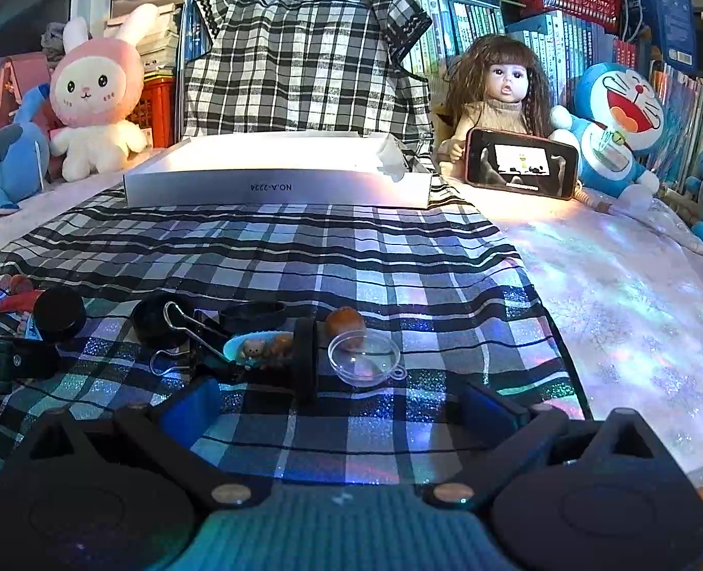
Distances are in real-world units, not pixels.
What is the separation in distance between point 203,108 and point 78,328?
47.0 centimetres

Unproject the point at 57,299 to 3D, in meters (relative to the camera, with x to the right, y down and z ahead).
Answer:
(-0.170, 0.007, 0.173)

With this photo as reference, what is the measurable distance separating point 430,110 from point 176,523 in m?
0.64

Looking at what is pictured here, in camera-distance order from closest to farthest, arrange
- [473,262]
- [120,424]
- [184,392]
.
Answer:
[120,424] < [184,392] < [473,262]

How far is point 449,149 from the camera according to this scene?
1.671 feet

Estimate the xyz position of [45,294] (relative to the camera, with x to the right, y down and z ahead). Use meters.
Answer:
(-0.180, 0.005, 0.171)

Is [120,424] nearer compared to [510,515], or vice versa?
[510,515]

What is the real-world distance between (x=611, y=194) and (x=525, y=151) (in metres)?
0.18

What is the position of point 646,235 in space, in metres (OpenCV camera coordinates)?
(0.357, -0.062, 0.356)

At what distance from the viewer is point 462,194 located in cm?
42.0

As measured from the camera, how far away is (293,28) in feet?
1.66

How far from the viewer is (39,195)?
403 mm

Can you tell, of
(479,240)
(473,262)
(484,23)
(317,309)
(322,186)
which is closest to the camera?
(317,309)

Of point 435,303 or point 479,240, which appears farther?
point 479,240

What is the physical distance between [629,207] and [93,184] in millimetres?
752

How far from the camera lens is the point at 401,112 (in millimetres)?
544

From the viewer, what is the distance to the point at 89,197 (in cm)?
37.9

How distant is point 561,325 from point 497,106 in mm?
408

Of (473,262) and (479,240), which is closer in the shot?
(473,262)

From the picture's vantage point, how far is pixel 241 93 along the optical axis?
522mm

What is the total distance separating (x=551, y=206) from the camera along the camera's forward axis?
41.7cm

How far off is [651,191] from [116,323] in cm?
69.3

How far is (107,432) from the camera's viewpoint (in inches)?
2.84
